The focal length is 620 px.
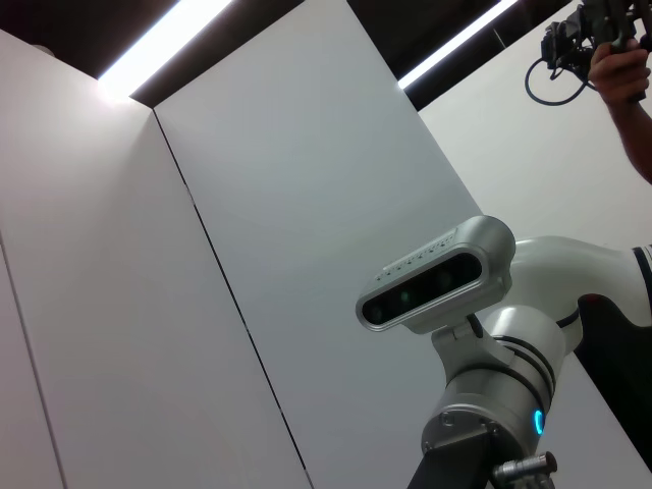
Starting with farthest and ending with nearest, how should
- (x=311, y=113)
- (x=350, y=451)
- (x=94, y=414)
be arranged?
1. (x=311, y=113)
2. (x=350, y=451)
3. (x=94, y=414)

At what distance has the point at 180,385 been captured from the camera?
0.78 m

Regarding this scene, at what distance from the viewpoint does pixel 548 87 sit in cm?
276.6

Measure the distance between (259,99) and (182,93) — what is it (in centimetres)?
17.1

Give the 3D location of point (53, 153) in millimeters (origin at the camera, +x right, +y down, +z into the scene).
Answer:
(-352, -125, 830)

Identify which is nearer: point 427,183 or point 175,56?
point 427,183

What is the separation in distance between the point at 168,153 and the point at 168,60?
2.59 metres

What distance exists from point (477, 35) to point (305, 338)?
4213 mm

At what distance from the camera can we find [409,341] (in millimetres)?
901

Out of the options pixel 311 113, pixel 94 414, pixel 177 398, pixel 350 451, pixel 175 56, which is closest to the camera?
pixel 94 414

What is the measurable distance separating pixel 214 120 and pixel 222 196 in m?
0.15

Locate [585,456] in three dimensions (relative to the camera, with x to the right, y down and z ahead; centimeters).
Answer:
(33.6, 26.5, 79.1)

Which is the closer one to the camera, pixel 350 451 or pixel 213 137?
pixel 350 451

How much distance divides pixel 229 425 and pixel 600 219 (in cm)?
206.9

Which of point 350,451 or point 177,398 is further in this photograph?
point 350,451

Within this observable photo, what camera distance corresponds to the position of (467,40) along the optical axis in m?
4.55

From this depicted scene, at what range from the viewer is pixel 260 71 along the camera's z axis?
1.12 metres

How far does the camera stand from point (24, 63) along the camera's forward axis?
0.90 meters

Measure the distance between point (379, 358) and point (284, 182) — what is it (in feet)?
1.10

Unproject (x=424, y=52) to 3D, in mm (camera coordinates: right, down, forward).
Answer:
(818, -1519, 4858)

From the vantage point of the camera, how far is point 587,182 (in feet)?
8.40

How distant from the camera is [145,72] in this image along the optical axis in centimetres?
346.9

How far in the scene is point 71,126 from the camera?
909 millimetres
